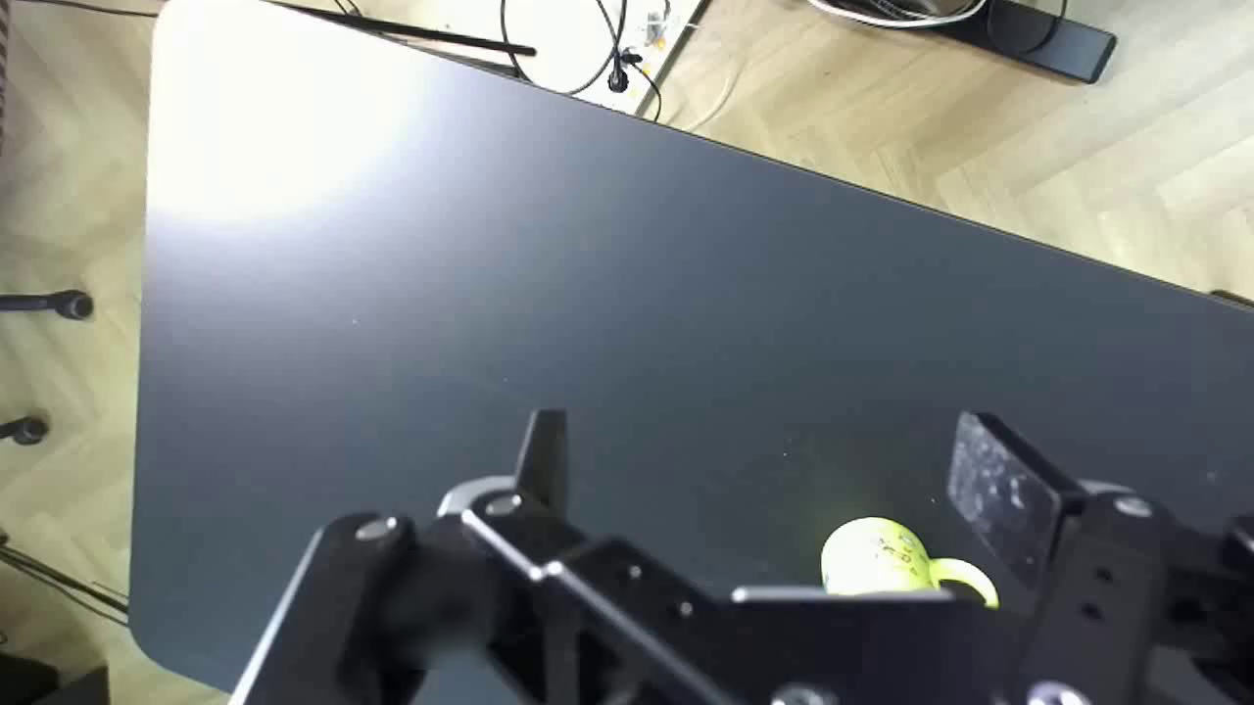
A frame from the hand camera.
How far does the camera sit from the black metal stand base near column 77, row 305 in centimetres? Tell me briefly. It's about 158.3 cm away.
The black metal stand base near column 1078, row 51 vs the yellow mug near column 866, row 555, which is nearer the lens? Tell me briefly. I'd say the yellow mug.
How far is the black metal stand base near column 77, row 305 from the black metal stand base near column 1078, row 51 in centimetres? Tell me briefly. Around 199.2 cm, point to point.
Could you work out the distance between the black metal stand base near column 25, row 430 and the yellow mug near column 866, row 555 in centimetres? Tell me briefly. They're about 202.0 cm apart.
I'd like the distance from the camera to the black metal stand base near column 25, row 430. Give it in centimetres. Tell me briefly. I'd say 173.2 cm.
